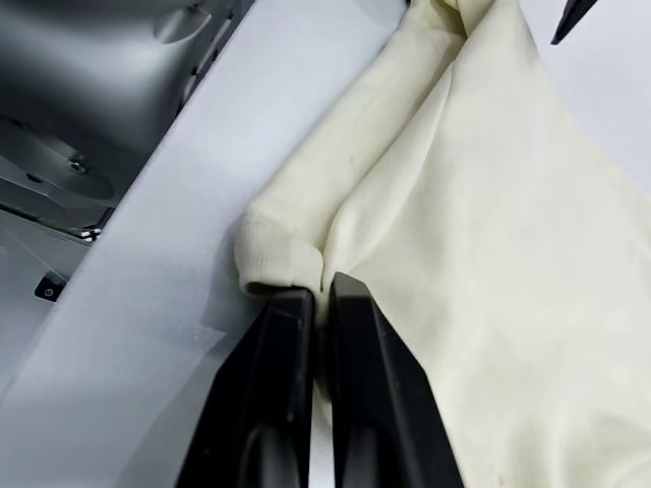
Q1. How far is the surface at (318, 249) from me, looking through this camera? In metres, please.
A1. 0.095

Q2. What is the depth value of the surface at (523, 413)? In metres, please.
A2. 0.117

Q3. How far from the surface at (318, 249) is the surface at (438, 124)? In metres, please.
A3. 0.075

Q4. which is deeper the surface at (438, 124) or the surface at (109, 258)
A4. surface at (438, 124)

